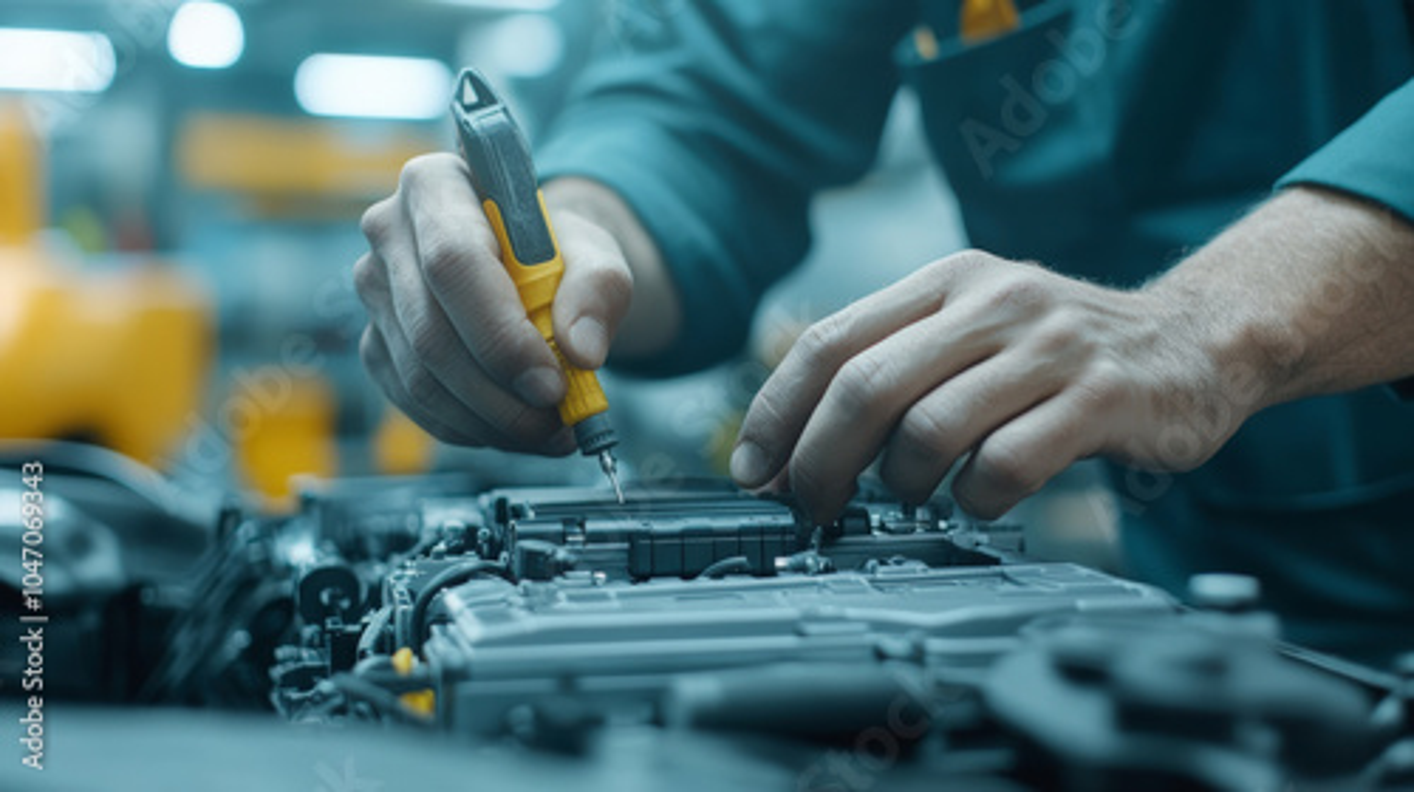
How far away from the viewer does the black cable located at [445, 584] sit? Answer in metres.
0.577m
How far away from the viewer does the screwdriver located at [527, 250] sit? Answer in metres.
0.692m
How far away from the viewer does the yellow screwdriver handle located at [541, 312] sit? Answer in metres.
0.691m
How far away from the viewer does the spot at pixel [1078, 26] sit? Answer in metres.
0.836m
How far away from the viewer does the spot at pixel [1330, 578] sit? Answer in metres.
0.779m
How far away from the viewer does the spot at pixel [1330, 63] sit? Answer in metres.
0.757m
